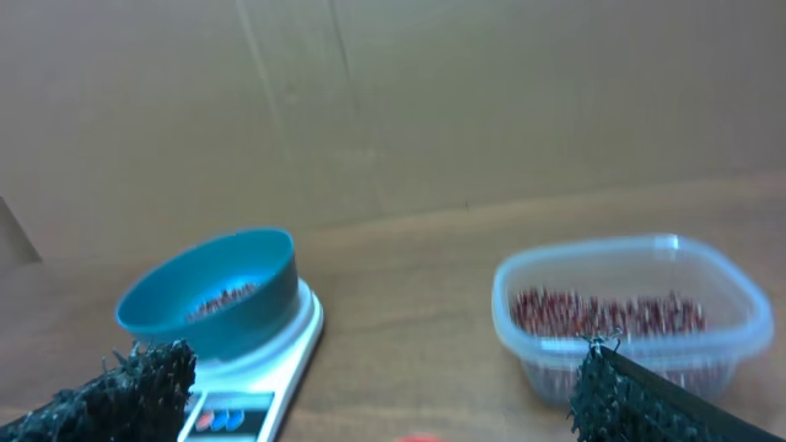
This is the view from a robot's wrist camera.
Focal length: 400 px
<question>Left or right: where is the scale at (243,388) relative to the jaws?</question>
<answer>left</answer>
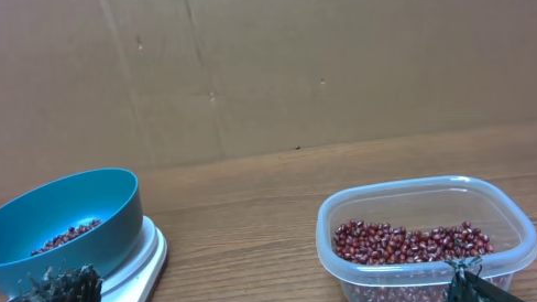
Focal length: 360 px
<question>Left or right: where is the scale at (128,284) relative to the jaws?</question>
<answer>left</answer>
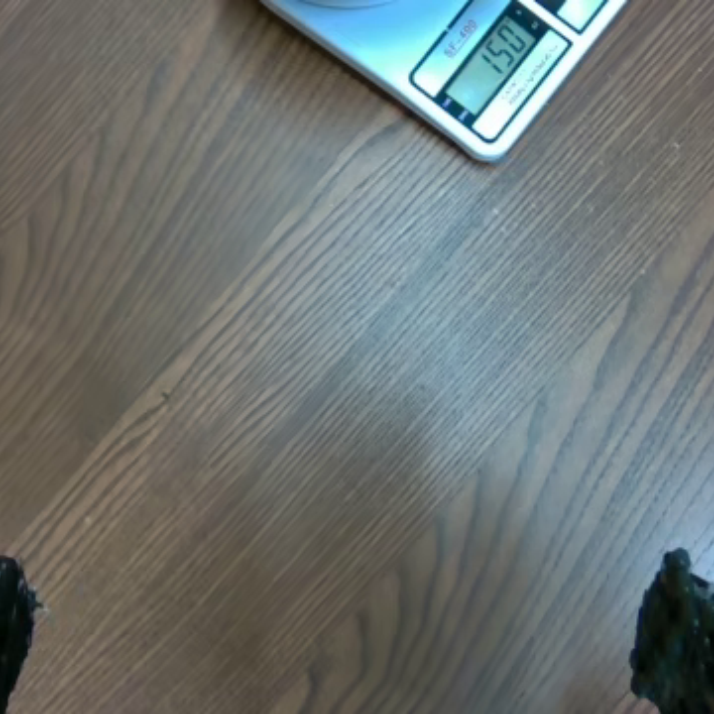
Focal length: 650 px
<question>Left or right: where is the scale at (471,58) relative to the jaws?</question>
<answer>right</answer>
